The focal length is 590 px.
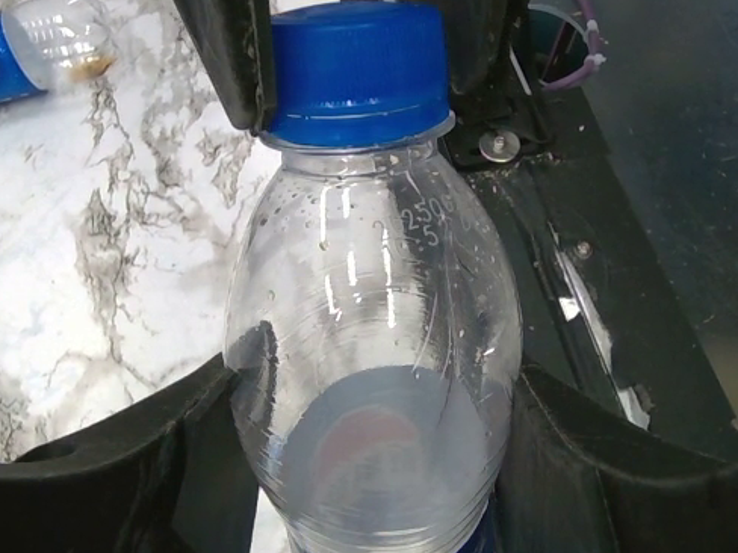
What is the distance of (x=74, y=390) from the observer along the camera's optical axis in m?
0.371

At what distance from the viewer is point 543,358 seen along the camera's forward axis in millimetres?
363

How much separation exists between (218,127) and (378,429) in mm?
401

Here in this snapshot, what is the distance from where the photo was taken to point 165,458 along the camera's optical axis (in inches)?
3.14

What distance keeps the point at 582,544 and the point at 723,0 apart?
0.565m

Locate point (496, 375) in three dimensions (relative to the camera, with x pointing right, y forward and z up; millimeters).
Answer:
(23, 106, -18)

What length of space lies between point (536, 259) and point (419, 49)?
0.325m

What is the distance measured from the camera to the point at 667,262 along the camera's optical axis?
1.252 ft

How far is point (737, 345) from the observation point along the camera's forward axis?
0.354 m

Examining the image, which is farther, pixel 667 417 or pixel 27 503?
pixel 667 417

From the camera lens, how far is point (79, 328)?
390 mm

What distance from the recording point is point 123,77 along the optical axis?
48.4cm

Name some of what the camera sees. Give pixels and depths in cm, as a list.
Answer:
- blue label [372, 401]: 9.6 cm

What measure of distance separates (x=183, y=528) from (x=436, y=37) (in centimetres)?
8.1

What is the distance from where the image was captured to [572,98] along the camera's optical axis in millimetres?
445

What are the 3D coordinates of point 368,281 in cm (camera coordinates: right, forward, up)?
(0.0, 9.5, -0.1)

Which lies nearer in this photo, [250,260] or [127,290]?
[250,260]

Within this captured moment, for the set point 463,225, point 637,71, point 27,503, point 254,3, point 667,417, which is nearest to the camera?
point 27,503
